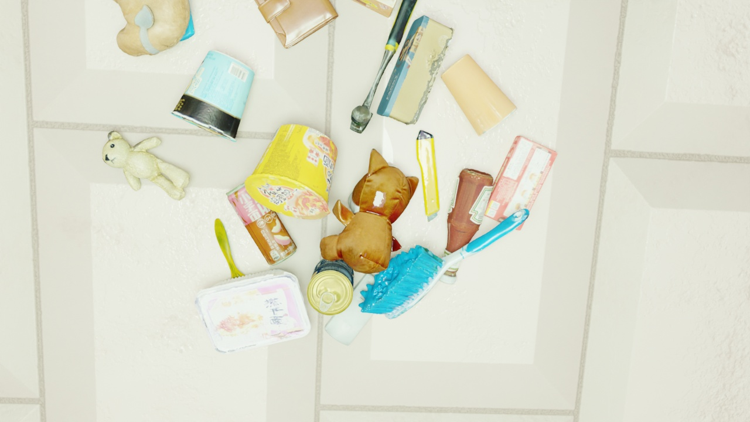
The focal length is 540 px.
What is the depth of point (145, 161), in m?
0.861
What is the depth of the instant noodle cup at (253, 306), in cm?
93.0
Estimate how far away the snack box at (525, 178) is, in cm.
95.0
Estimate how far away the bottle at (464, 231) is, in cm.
94.3
